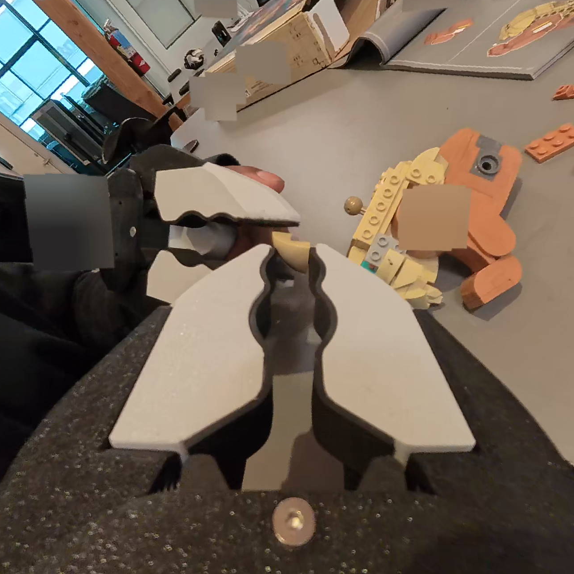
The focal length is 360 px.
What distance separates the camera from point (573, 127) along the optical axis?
0.192 m

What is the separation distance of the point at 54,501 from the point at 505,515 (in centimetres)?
6.9

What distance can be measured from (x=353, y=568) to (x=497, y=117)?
0.917 ft

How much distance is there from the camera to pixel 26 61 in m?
4.694

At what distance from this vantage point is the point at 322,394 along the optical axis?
0.073m

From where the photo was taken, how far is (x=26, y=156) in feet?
11.431

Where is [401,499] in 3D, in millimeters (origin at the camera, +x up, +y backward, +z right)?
(-31, -53, 17)

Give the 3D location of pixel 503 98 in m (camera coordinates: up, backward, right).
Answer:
(0.134, -0.245, 0.153)

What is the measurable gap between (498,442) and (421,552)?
27mm

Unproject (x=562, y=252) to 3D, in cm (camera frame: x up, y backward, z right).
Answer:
(1.7, -16.2, 12.8)

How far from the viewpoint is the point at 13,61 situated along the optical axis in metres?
4.543

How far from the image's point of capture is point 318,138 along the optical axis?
38.5cm

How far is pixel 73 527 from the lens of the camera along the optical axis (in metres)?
0.054

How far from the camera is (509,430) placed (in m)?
0.067

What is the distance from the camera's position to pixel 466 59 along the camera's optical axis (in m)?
0.294

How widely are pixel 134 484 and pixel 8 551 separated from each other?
0.054 feet

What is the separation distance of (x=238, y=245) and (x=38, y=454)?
155 millimetres
